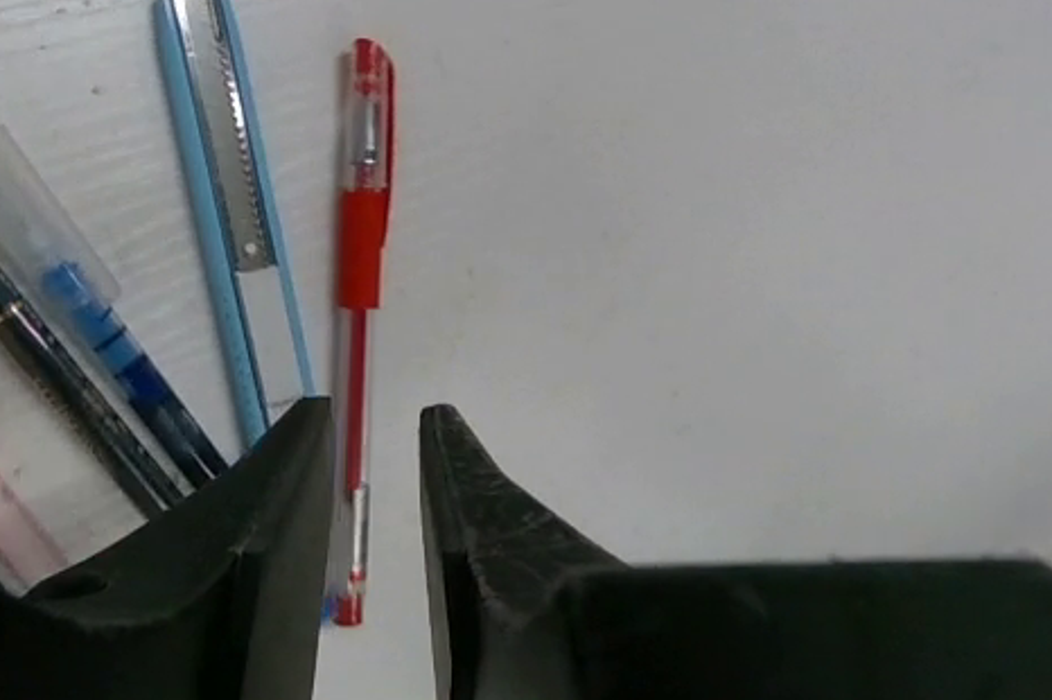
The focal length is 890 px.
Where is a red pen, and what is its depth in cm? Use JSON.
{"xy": [369, 145], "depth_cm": 21.9}
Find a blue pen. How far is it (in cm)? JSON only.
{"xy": [12, 206], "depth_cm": 18.1}
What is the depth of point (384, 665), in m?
0.245
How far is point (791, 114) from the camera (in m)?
0.307
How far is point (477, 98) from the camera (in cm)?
24.0
